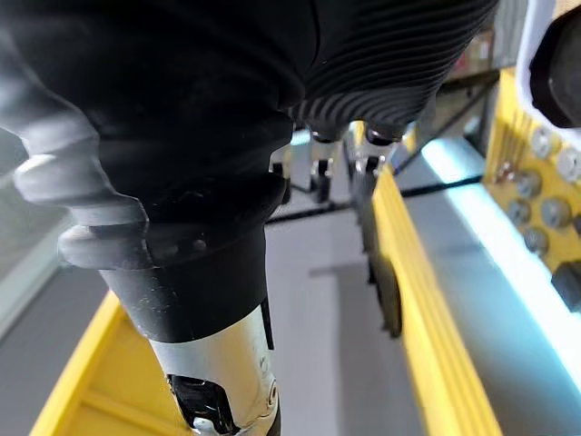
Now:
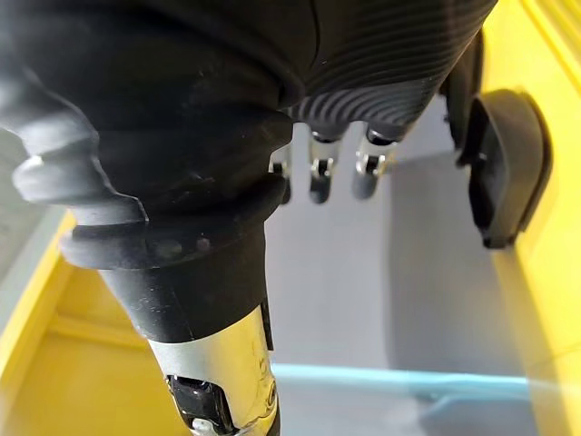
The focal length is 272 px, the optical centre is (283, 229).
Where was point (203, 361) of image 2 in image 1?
moved
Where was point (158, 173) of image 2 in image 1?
on the gripper
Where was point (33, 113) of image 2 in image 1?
on the gripper
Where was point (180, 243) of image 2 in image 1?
on the gripper
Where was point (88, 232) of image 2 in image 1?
on the gripper
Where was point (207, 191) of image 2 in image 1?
on the gripper
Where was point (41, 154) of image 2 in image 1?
on the gripper
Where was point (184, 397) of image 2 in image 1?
on the gripper
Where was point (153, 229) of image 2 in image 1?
on the gripper
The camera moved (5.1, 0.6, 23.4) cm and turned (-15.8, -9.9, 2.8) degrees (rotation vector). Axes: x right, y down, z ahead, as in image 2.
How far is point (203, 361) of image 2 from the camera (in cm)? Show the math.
In image 1: it moved, so can't triangulate
Depth by eye ≈ 8.9 cm
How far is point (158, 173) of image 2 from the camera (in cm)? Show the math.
In image 1: it moves with the camera, so can't triangulate
Depth by eye ≈ 5.9 cm
